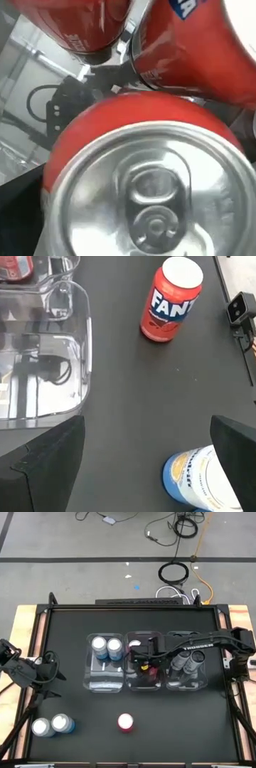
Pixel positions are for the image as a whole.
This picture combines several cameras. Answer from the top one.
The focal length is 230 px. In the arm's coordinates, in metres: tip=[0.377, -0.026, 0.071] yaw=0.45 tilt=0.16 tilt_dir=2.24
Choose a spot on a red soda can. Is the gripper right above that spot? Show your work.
Red soda can: pixel (153, 186)
Where the gripper would land: (129, 168)
Offset right in the image: about 0.004 m
Offset up in the image: about 0.013 m (as if seen from straight overhead; perspective puts the point's pixel below the landing spot)
Image right, in the arm's axes = (cos(yaw), sin(yaw)) = (cos(0.45), sin(0.45)) = (0.900, 0.435)
Image up, in the arm's axes = (-sin(yaw), cos(yaw)) = (-0.435, 0.900)
Move = offset right * image right + offset up * image up = 0.004 * (0.900, 0.435) + 0.013 * (-0.435, 0.900) = (-0.002, 0.013) m
New position = tip + move = (0.377, -0.026) + (-0.002, 0.013) = (0.375, -0.013) m
Distance to move = sqrt((-0.002)^2 + 0.013^2) = 0.013 m
Lined up (within 0.02 m)? 0.013 < 0.02, so yes
